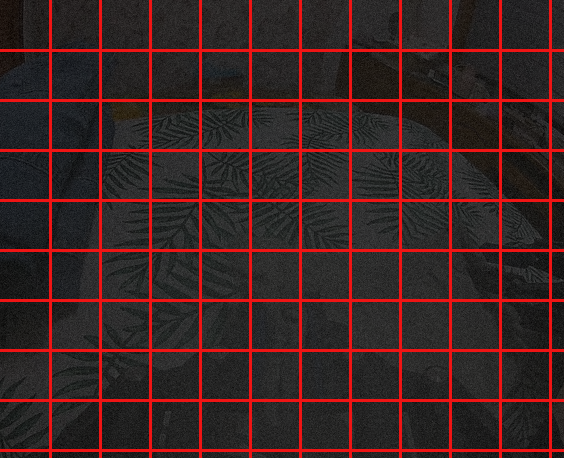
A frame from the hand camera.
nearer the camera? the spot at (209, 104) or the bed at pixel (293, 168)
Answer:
The bed at pixel (293, 168), it seems.
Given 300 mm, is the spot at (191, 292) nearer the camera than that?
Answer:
Yes
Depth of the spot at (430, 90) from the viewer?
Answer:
Roughly 1229 mm from the viewpoint.
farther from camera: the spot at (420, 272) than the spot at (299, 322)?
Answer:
Yes
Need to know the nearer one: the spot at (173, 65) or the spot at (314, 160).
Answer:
the spot at (314, 160)
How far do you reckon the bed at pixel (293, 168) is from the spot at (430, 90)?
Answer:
That's roughly 1465 mm.
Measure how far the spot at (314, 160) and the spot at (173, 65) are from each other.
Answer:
About 1763 mm, straight-line.
